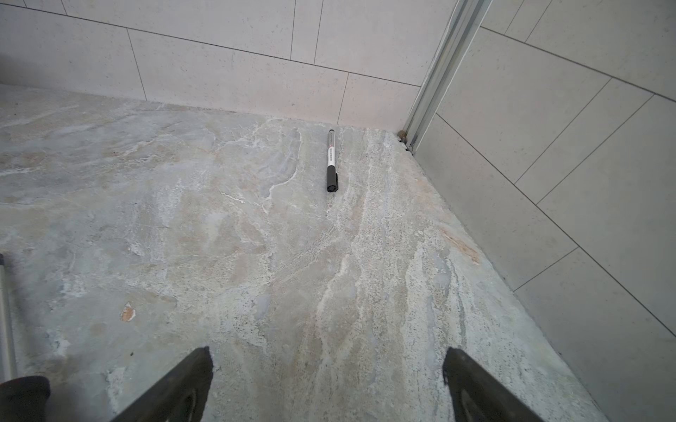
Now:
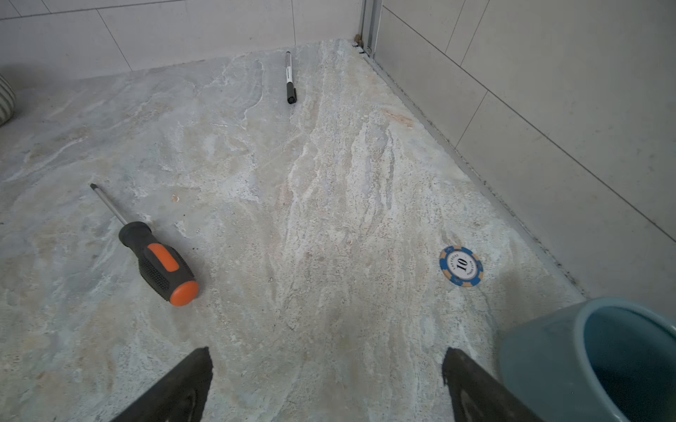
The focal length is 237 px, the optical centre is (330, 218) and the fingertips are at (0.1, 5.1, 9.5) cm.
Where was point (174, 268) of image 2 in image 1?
out of view
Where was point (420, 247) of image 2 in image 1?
out of view
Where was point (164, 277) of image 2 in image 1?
out of view
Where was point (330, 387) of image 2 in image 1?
out of view
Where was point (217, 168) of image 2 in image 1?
[213, 267]
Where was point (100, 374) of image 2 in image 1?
out of view
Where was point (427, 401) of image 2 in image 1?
out of view
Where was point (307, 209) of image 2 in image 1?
[343, 384]
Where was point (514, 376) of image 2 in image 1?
out of view
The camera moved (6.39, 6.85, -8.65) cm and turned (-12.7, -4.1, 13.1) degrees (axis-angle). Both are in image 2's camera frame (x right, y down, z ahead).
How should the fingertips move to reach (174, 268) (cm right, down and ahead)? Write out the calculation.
In image 1: out of view, so can't triangulate
Estimated depth ≈ 18.8 cm
Right of the camera ≈ -12.4 cm
Down from the camera ≈ 3.7 cm
Offset = (right, down, depth) − fingertips = (-12.4, 3.7, 18.8) − (0.1, 5.1, 9.5) = (-12.5, -1.4, 9.3) cm
Between the fingers? no
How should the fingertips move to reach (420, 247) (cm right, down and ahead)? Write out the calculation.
In image 1: out of view, so can't triangulate
Estimated depth ≈ 23.3 cm
Right of the camera ≈ 8.8 cm
Down from the camera ≈ 2.7 cm
Offset = (right, down, depth) − fingertips = (8.8, 2.7, 23.3) − (0.1, 5.1, 9.5) = (8.7, -2.4, 13.8) cm
Between the fingers? no
